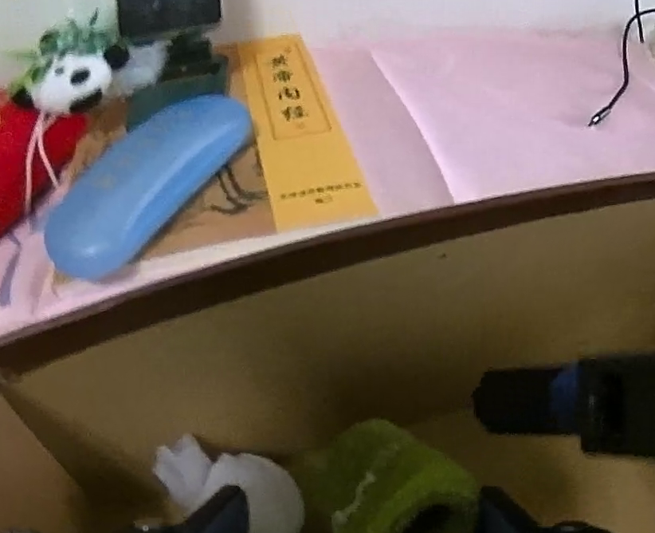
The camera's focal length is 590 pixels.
[INFO] camera-to-spot at pixel [515, 391] distance: 152 millimeters.
[INFO] lens-to-cardboard box @ [432, 301] distance: 184 millimeters.
[INFO] estimated depth of the spot at pixel [285, 361]: 181 millimeters.
[INFO] estimated depth of the spot at pixel [2, 202]: 349 millimeters.
[INFO] more distant: the spot at pixel [81, 133] or the spot at pixel [135, 363]: The spot at pixel [81, 133].
[INFO] the spot at pixel [25, 380] camera range: 146 millimeters.
